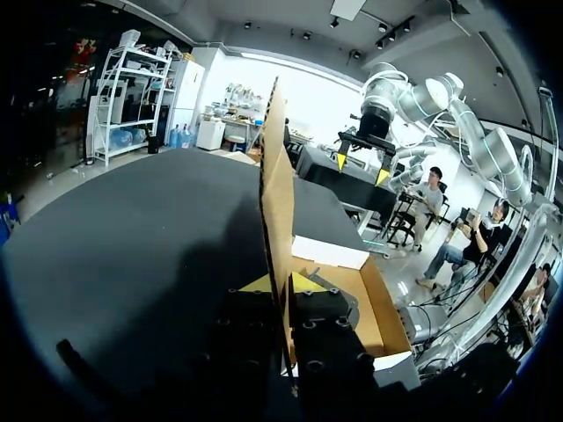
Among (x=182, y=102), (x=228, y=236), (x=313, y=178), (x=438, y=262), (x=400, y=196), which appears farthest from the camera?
(x=182, y=102)

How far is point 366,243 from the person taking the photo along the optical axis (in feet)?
5.685

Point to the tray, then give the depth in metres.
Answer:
(378,308), 0.212 metres

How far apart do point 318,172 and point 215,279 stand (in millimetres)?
1122

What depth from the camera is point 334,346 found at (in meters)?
0.054

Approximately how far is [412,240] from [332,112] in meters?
3.732

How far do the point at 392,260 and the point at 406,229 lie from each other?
0.832 metres

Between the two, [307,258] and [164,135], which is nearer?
[307,258]

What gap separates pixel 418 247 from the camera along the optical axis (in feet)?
7.837

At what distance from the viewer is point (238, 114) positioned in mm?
4455

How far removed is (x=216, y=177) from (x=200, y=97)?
178.74 inches

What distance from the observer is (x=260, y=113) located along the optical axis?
4509 mm

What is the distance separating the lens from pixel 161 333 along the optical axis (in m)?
0.116

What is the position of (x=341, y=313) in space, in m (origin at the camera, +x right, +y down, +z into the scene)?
(0.027, 0.050, 0.073)

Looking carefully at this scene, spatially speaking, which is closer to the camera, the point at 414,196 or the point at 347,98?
the point at 414,196

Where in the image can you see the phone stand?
(354, 302)

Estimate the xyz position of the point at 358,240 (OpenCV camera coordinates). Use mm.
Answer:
(176, 80, 405)

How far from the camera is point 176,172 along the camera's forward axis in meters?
0.435

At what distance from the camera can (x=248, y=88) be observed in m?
4.255
